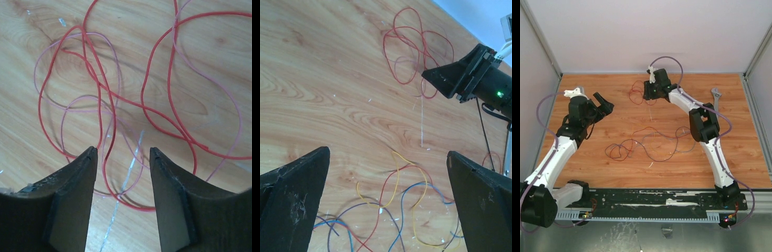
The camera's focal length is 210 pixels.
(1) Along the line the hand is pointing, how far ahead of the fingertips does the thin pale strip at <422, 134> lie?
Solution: Around 18.4 centimeters to go.
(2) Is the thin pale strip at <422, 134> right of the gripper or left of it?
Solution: Right, as far as I can tell.
